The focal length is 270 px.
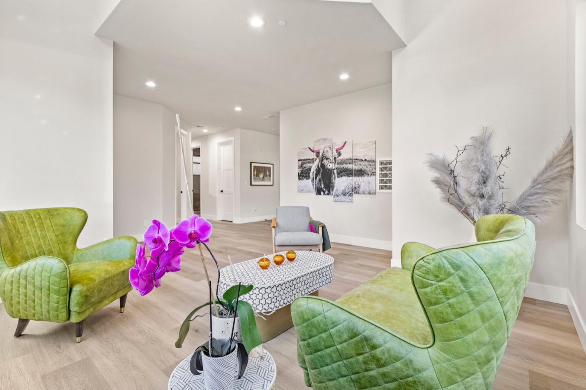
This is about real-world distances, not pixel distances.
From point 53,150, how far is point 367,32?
3478mm

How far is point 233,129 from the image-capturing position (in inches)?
301

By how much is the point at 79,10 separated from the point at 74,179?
1.78 metres

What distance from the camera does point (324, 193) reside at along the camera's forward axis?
17.3ft

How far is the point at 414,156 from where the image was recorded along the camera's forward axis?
3.20 metres

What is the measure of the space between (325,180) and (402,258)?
3504mm

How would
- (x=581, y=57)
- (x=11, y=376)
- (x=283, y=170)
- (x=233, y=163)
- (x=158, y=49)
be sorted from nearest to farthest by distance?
(x=11, y=376), (x=581, y=57), (x=158, y=49), (x=283, y=170), (x=233, y=163)

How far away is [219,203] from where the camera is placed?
824 cm

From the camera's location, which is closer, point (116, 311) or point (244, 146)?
point (116, 311)

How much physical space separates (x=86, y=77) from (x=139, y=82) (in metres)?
1.48

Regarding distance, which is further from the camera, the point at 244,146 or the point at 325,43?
the point at 244,146

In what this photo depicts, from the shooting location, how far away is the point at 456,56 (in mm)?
2910

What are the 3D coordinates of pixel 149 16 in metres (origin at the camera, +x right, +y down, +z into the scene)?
(-1.40, -1.75, 2.66)

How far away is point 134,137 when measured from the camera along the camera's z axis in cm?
506

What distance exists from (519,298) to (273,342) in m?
1.47

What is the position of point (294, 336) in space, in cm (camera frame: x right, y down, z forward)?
(1, 101, 193)

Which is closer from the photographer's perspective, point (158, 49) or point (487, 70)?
point (487, 70)

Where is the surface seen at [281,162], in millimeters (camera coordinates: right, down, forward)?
(-247, -718, 5977)

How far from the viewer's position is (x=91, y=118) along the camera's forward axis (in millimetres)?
2963

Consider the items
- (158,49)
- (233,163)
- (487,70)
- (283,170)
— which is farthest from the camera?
(233,163)

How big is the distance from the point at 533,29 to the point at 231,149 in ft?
21.8

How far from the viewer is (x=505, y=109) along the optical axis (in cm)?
266

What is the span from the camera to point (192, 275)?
3234 mm
